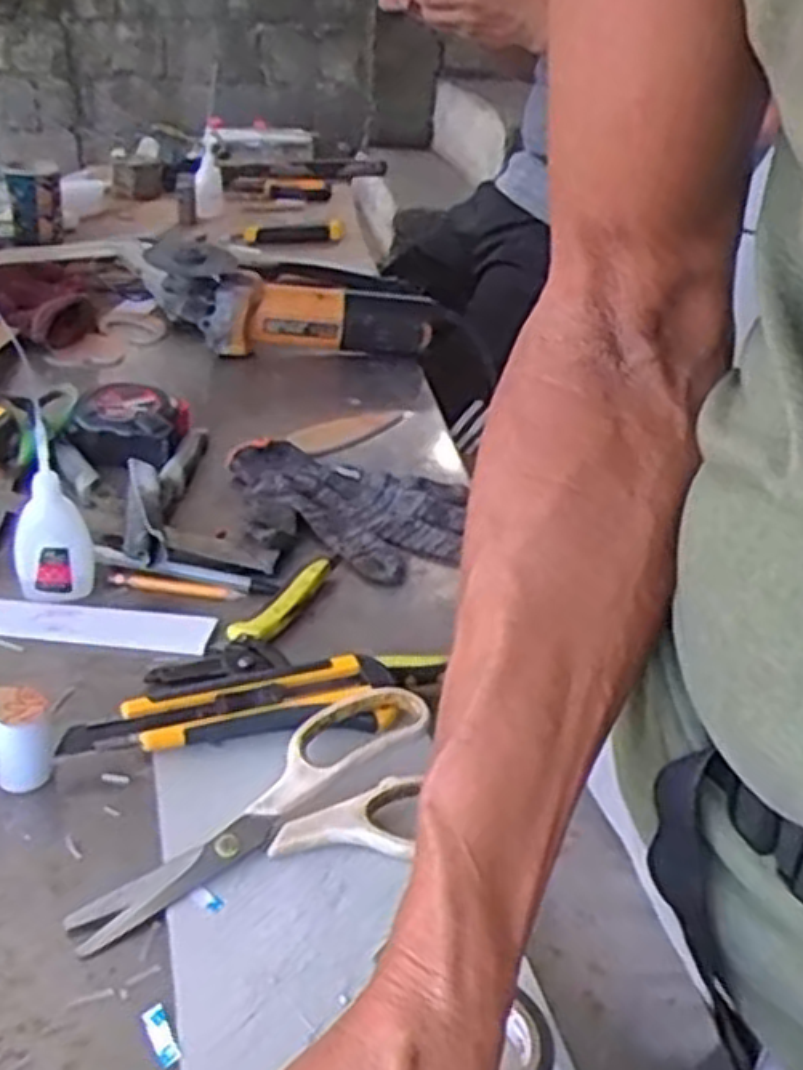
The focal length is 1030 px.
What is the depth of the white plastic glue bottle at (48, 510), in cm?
59.8
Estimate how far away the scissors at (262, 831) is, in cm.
45.1
